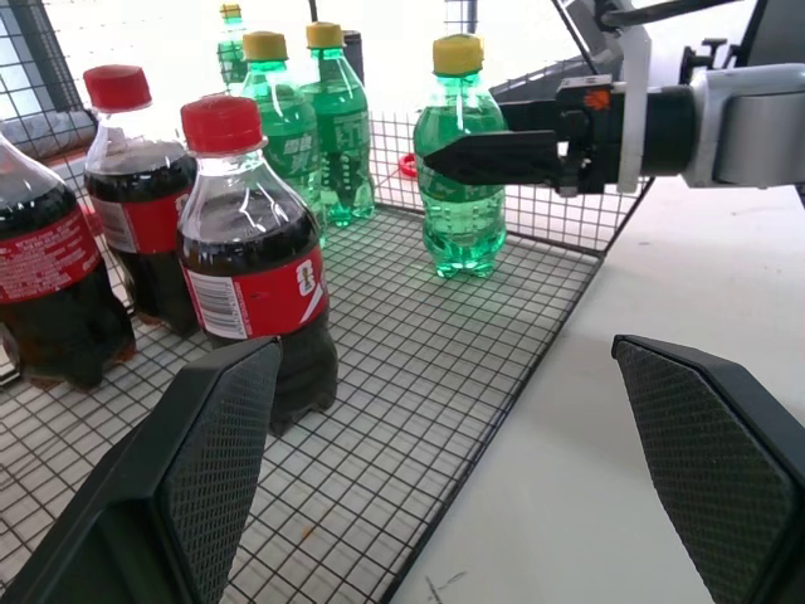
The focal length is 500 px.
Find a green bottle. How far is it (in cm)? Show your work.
Pixel: (286, 110)
Endpoints: (250, 32), (325, 226)
Apparent size = √((325 - 250)² + (226 - 32)²) = 208 px
Real size ≈ 15.0 cm
Distance from the camera = focal length × real size / apparent size = 500 × 15.0 / 208 = 36.1 cm
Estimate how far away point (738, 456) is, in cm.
6.5
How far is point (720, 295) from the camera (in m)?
0.343
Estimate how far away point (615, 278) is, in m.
0.366
